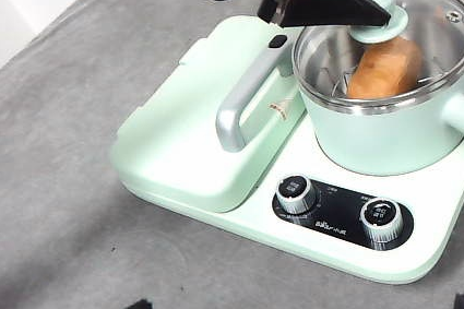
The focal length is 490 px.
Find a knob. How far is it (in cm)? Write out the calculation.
Pixel: (382, 218)
Opposite edges: (377, 197), (386, 241)
Apparent span = √((386 - 377)² + (241 - 197)²) = 45 px
Actual span ≈ 3.7 cm
Distance = focal length × actual span / apparent span = 490 × 3.7 / 45 = 40.3 cm
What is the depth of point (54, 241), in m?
0.582
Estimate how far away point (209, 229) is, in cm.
53.5
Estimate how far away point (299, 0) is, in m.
0.376
